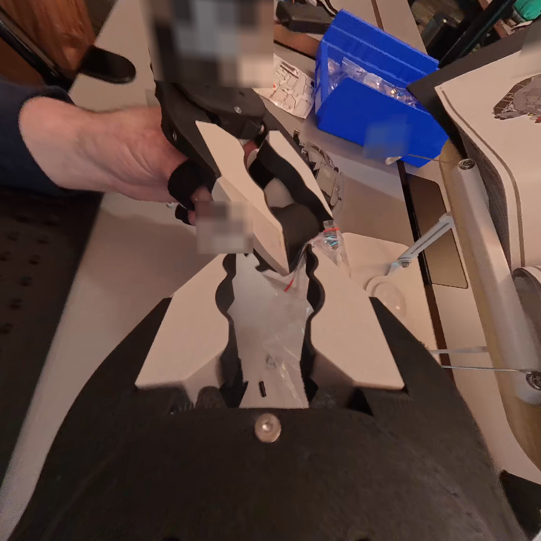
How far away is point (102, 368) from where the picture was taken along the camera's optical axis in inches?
2.56

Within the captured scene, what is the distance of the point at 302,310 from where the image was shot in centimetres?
31.1

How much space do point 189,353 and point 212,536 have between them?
4.1 centimetres

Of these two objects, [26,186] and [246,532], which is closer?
[246,532]

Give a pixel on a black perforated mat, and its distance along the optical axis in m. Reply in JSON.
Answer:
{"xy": [29, 263], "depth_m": 0.216}

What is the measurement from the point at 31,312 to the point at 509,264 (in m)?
0.414

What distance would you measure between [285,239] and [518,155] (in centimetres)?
21.7

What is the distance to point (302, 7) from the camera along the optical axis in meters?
0.485

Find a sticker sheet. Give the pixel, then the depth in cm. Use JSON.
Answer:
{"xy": [290, 90], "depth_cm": 46.5}

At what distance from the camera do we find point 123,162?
0.578 ft

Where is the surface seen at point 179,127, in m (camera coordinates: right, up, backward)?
(-0.049, 0.077, -0.122)

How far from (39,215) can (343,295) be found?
30.7 cm

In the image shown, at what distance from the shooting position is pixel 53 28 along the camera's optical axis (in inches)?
17.29

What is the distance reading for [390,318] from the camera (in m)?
0.083

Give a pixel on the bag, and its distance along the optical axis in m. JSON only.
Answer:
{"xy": [278, 316], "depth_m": 0.298}

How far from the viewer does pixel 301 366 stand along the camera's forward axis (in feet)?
0.936

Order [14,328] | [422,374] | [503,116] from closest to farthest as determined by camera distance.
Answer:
[422,374] → [14,328] → [503,116]

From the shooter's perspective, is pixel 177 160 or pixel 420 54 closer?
pixel 177 160

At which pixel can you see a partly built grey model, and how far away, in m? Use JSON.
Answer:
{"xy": [325, 175], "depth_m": 0.340}

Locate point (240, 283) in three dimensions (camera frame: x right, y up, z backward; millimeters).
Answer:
(-40, -16, -297)

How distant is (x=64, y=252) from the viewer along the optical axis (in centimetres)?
23.1
